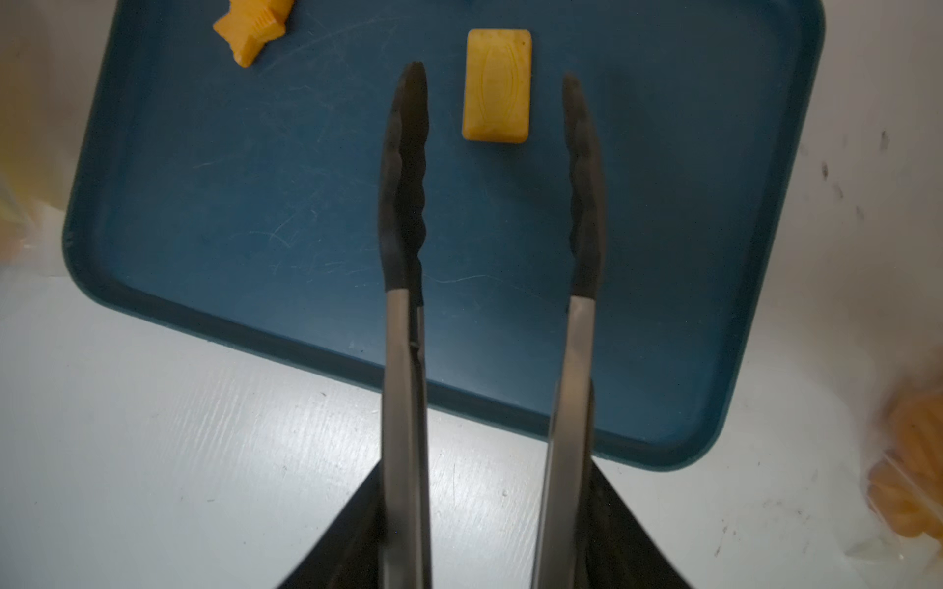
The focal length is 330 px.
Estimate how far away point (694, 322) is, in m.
0.191
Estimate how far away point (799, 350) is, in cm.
19.4
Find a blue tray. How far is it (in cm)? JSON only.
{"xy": [221, 236], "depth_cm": 19.1}
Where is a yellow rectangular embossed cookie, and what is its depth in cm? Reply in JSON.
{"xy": [495, 119], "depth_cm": 18.2}
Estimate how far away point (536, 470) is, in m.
0.195
